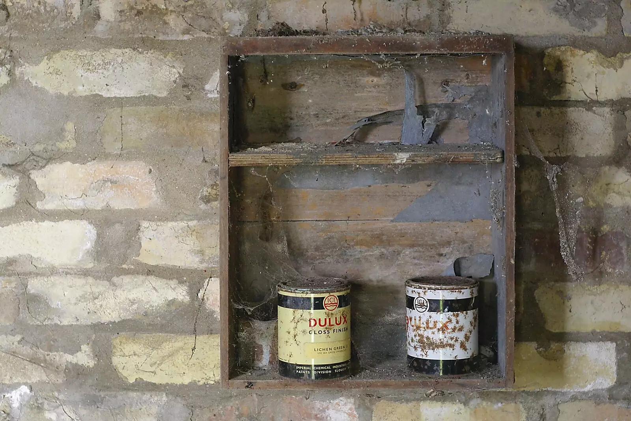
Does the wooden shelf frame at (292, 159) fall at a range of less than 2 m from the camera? yep
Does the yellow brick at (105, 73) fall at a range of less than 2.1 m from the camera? yep
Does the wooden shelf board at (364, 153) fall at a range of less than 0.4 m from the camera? nope
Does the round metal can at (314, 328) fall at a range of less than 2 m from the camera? yep
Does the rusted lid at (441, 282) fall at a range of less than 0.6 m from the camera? nope
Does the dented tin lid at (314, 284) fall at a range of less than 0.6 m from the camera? nope
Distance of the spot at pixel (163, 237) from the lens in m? 1.060
